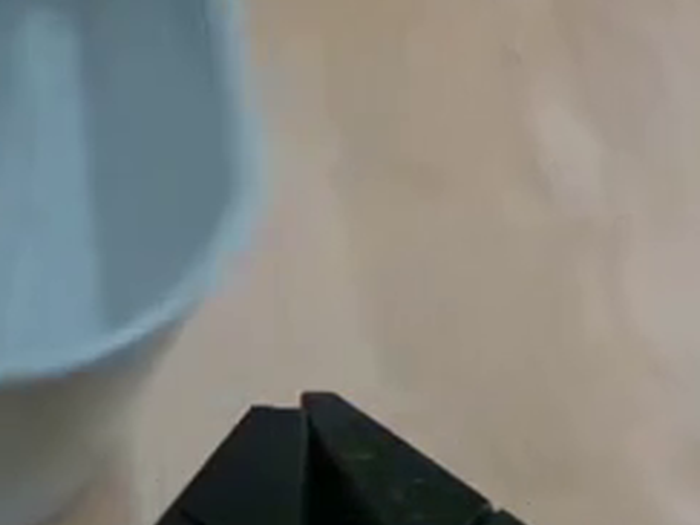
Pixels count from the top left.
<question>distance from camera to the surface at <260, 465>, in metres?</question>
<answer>~0.082 metres.</answer>
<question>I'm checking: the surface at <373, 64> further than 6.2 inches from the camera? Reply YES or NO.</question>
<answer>YES.</answer>
